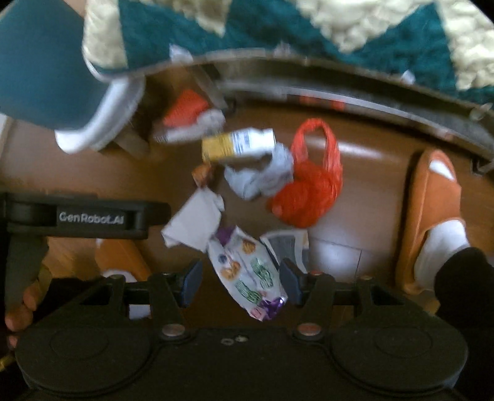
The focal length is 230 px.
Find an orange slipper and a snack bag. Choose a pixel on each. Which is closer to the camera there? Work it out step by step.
Orange slipper: at (434, 196), depth ~ 30.0 cm
Snack bag: at (242, 265), depth ~ 39.9 cm
Comparison: 30.0 < 39.9
Closer: orange slipper
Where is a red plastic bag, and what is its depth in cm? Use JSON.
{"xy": [314, 190], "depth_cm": 37.9}
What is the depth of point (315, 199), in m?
0.377
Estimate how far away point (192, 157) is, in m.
0.485
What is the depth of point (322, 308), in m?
0.068
